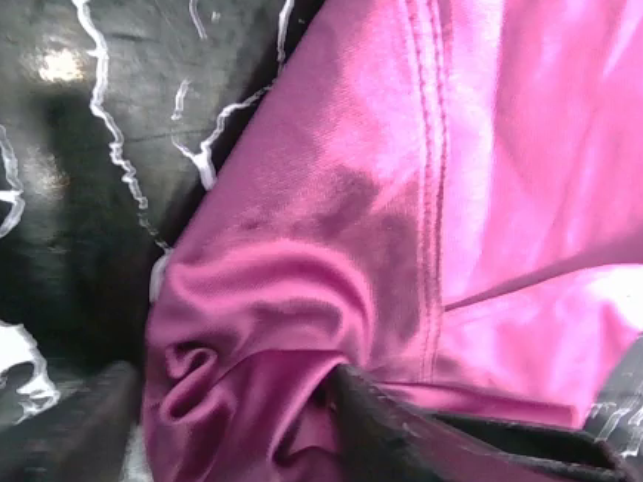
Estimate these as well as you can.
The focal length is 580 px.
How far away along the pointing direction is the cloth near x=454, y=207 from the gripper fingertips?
1.9 inches.
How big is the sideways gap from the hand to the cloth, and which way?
2.6 inches right.
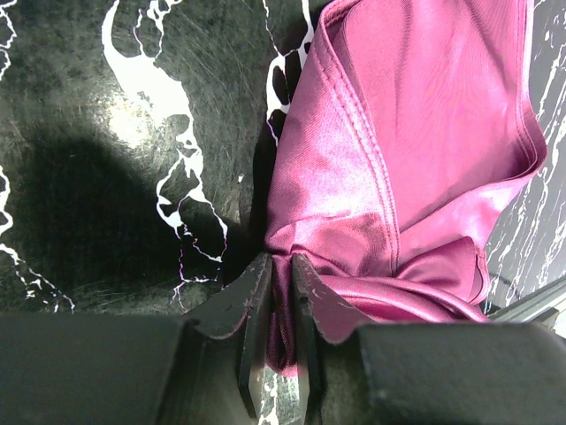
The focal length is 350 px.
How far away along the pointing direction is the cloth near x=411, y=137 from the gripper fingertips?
2.8 inches.
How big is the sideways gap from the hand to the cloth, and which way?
2.8 inches right.
